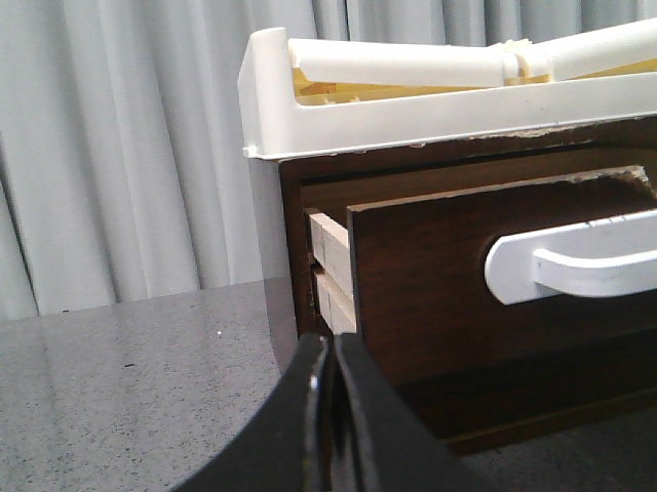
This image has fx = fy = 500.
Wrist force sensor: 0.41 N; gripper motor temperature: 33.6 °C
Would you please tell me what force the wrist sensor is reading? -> The wrist force sensor is reading 0.41 N.
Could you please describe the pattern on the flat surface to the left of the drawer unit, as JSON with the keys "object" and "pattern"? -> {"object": "flat surface", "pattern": "speckled"}
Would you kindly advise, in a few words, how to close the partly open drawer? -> Push its front gently and evenly.
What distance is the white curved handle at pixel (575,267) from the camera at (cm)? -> 19.7 cm.
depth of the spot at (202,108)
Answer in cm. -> 80.0 cm.
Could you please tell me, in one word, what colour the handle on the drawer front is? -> White
